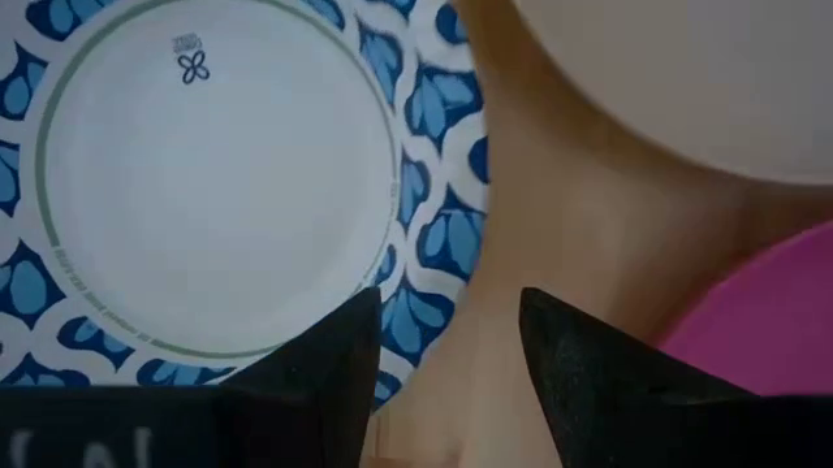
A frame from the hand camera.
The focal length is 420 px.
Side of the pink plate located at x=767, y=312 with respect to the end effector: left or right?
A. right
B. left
A
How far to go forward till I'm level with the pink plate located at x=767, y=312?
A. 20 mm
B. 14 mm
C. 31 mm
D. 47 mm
C
